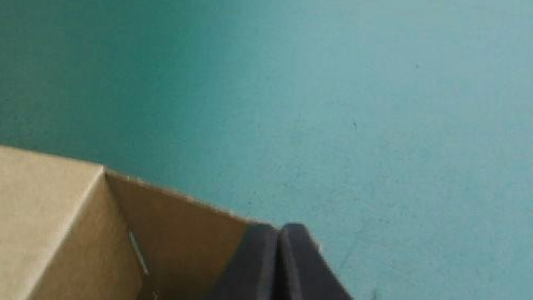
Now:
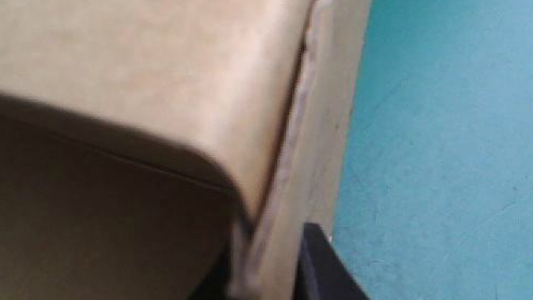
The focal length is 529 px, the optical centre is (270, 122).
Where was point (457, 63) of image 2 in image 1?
[205, 130]
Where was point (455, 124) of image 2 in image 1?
[211, 173]
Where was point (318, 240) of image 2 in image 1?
on the gripper
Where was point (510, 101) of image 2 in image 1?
[241, 146]
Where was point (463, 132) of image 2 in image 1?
[217, 177]
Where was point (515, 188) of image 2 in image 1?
[253, 203]
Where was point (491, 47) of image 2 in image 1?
[223, 111]
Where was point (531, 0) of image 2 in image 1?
[242, 67]
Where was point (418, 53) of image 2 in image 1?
[179, 130]
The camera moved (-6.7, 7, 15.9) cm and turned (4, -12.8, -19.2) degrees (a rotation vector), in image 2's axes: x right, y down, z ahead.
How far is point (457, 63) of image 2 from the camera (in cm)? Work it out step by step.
Same point in image 1: (205, 130)
Lens distortion: small
With the camera's turn undone = (205, 130) rotated by (-4, 12.8, 19.2) degrees = (316, 164)
Disparity in x = 316 - 457 = -141 px
Pixels from centre = 316 - 270 = 46 px
Depth = (focal length * move right - pixels from centre * move ahead) / disparity = (529 * (-6.7) - 46 * 15.9) / (-141) = (-3544.3 - 731.4) / (-141) = -4275.7 / (-141) = 30.3 cm
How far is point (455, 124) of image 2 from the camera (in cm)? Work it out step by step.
Same point in image 1: (211, 173)
Lens distortion: small
With the camera's turn undone = (211, 173) rotated by (-4, 12.8, 19.2) degrees = (308, 207)
Disparity in x = 308 - 455 = -147 px
Pixels from centre = 308 - 270 = 38 px
Depth = (focal length * move right - pixels from centre * move ahead) / disparity = (529 * (-6.7) - 38 * 15.9) / (-147) = (-3544.3 - 604.2) / (-147) = -4148.5 / (-147) = 28.2 cm
